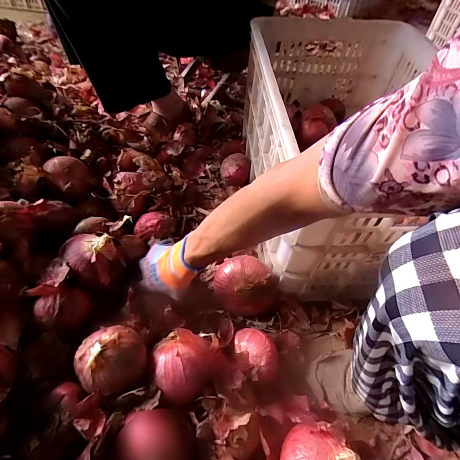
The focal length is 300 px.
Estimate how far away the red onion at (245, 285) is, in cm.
51.4
